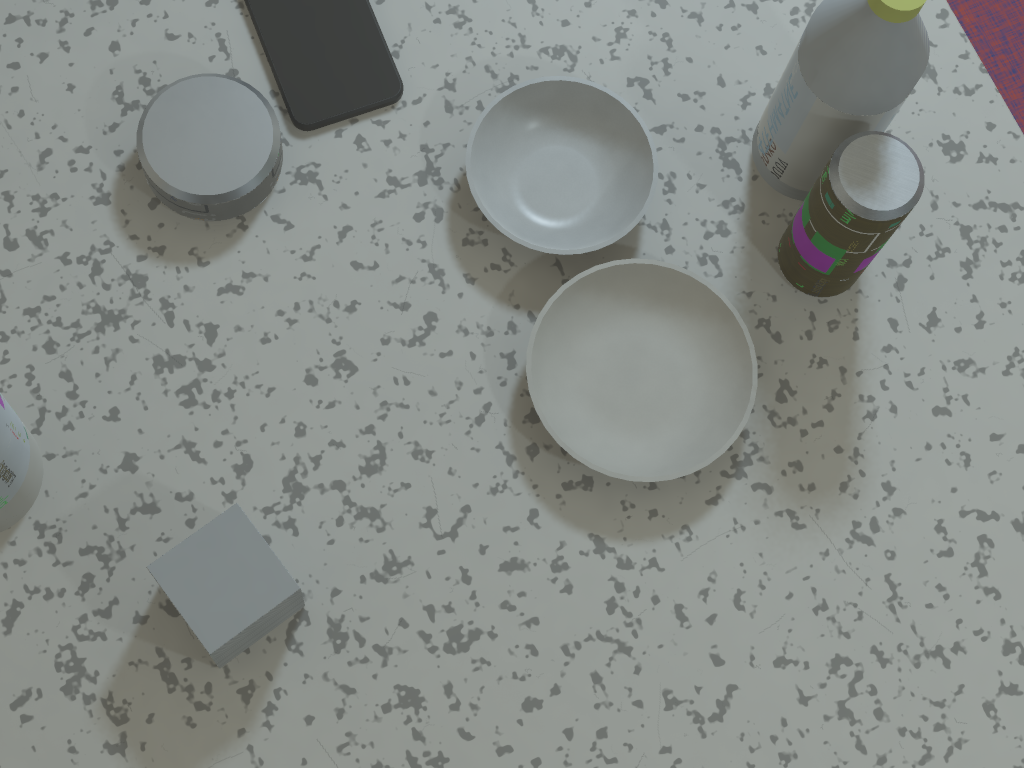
> How much distance separates the camera from the block at pixel [227, 585] (inches)? Round it. Don't use digits.
thirty-six inches
> Find the distance between the block at pixel [227, 585] and the can at pixel [210, 147]. Measure in inches. Round it. Don't use digits.
eleven inches
> Report the depth value at the bowl at pixel [641, 370]. Measure in inches. Round it. Don't use digits.
forty inches
> I'd like to know the distance between the bowl at pixel [641, 370] and the spot at [155, 571]. Measure in inches. Round it. Don't use digits.
twelve inches
> I'm wondering how far the spot at [273, 143] is from the spot at [898, 710]. Measure in inches. Round it. Don't use digits.
nineteen inches
